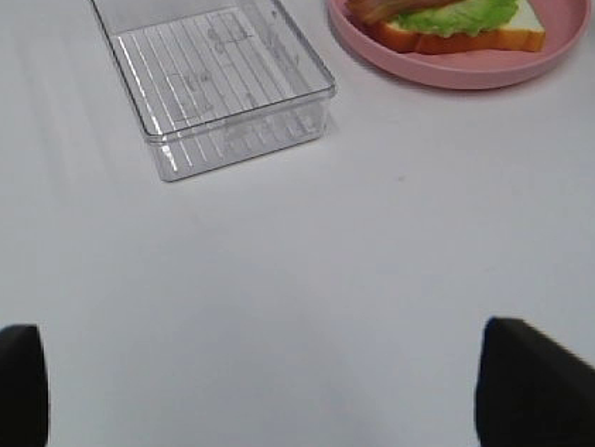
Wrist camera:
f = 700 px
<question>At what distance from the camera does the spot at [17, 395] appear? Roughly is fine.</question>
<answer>Depth: 11 cm.</answer>
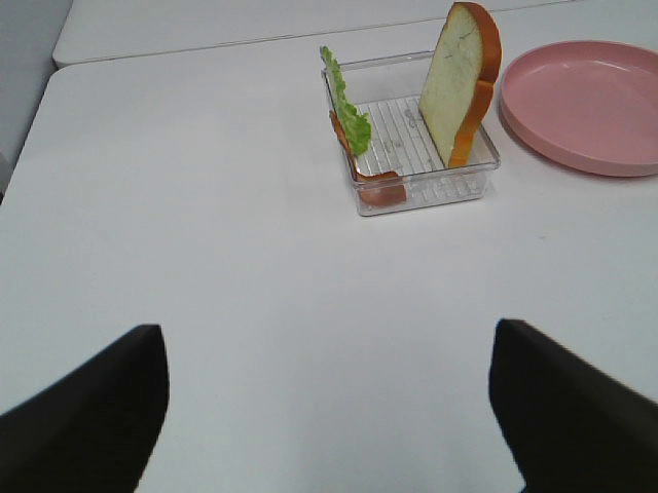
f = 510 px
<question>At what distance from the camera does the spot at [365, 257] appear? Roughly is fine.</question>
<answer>Depth: 44 cm.</answer>
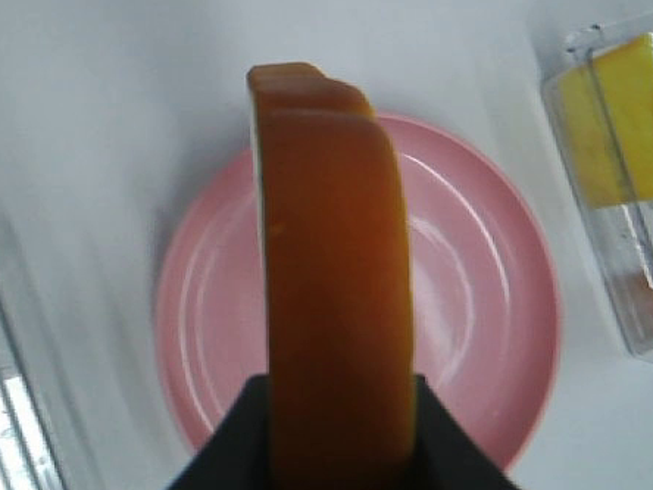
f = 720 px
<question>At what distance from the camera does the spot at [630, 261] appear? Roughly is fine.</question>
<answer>Depth: 40 cm.</answer>
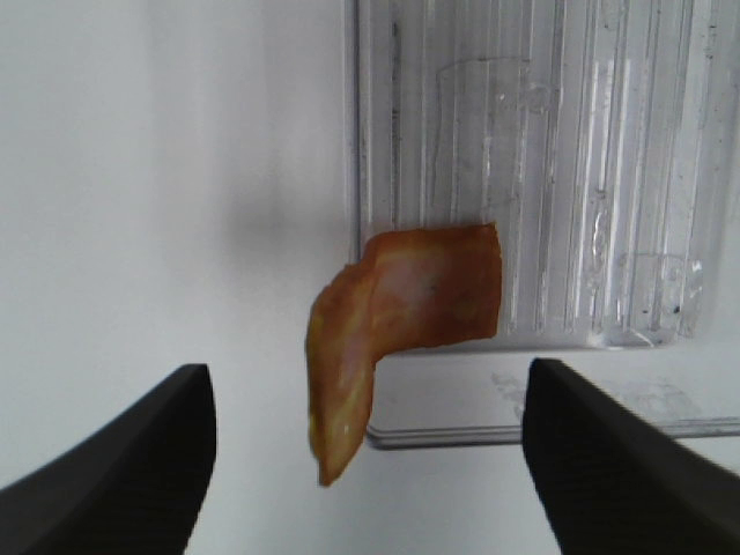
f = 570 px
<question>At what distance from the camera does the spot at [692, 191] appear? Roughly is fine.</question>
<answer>Depth: 21 cm.</answer>
